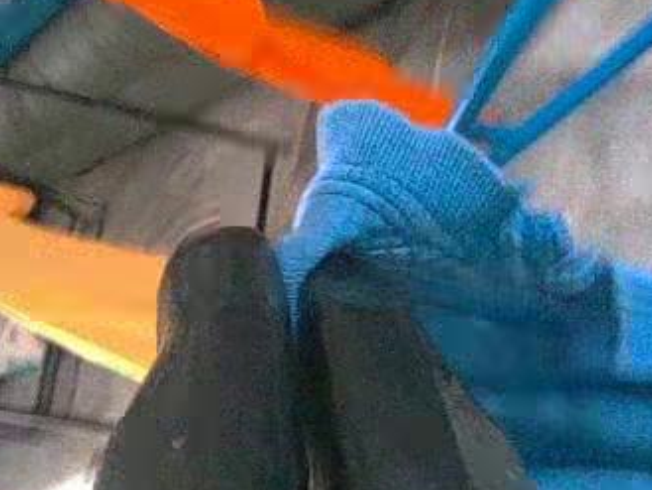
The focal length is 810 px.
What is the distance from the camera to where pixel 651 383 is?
0.367 ft

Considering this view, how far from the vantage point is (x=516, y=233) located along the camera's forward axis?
100 mm

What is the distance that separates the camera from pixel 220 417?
0.064 metres

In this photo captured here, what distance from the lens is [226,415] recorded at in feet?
0.210

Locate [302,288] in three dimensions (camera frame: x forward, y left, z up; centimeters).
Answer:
(8.5, 0.3, -0.5)

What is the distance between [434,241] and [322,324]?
2.3cm

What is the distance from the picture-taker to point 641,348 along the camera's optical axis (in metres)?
0.110

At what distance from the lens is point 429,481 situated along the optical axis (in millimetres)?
62

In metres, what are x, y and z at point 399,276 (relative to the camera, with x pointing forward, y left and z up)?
(0.090, -0.008, -0.003)

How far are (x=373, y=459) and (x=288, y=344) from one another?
1.5 centimetres

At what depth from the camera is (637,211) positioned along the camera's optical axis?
3.130 ft

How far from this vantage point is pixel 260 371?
0.225 feet

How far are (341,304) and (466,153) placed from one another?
3.1cm

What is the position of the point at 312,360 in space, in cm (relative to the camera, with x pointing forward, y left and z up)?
(7.6, 0.2, -1.1)

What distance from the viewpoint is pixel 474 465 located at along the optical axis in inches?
2.55
